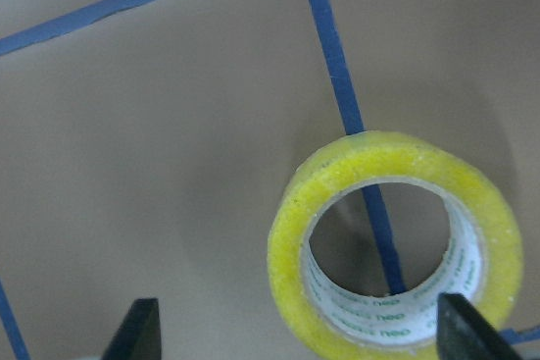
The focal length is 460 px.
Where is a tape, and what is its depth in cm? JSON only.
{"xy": [371, 336], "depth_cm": 22.1}
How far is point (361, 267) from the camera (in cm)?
25.5
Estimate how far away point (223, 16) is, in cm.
24.4
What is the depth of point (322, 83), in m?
0.242
